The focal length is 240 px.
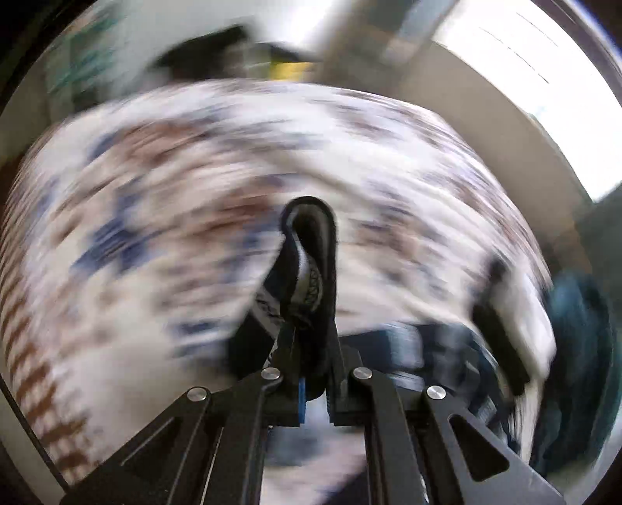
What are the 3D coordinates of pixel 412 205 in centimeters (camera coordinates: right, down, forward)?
(17.3, -10.4, 38.9)

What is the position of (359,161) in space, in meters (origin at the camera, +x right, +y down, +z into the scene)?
(0.078, -0.177, 0.382)

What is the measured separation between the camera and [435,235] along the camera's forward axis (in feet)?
1.237

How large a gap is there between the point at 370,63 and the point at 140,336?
73.91 inches

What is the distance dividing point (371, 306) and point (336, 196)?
0.524 ft

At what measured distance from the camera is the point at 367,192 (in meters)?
0.352

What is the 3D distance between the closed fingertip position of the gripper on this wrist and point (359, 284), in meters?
0.140

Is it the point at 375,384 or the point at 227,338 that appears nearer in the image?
the point at 375,384

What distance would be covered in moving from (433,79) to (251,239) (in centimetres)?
157.7

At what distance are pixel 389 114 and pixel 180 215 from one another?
67.7cm

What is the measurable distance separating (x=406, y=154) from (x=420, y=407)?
0.554m

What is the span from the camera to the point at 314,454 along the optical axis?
15.9cm

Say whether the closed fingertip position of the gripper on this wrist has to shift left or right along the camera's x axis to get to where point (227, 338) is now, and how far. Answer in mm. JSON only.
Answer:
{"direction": "left", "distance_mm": 72}

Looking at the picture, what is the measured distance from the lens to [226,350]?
7.07 inches

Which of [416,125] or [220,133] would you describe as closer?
[220,133]

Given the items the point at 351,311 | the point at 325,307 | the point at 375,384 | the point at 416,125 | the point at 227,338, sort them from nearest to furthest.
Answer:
the point at 375,384 → the point at 325,307 → the point at 227,338 → the point at 351,311 → the point at 416,125

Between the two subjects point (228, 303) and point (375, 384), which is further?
point (228, 303)

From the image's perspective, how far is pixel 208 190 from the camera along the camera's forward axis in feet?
0.792

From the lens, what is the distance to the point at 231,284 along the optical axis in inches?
8.20

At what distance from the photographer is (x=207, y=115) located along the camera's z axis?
0.301 metres

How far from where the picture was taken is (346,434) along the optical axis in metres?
0.178

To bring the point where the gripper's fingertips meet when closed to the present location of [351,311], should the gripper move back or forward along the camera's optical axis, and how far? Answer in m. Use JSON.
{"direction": "forward", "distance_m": 0.111}

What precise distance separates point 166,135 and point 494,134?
1520 millimetres

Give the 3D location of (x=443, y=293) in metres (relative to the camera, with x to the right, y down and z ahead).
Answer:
(0.191, 0.045, 0.316)

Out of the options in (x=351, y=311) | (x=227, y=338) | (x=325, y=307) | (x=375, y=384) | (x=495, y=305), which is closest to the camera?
(x=375, y=384)

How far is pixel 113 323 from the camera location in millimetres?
145

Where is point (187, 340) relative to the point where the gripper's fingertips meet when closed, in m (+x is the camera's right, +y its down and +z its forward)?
(-0.104, 0.028, 0.038)
